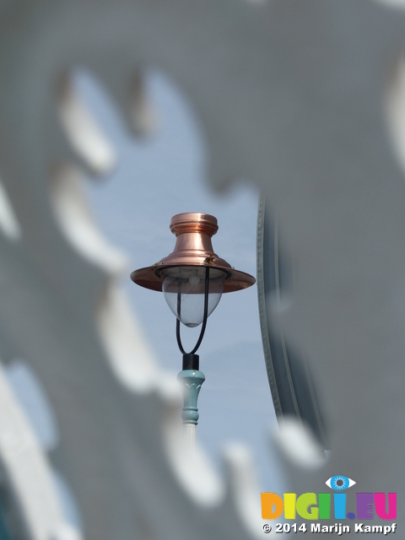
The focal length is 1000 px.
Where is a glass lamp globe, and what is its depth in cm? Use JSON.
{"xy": [191, 292], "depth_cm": 488.3}
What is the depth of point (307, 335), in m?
2.031
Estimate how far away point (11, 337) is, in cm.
216.7
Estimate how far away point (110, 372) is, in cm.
212.1
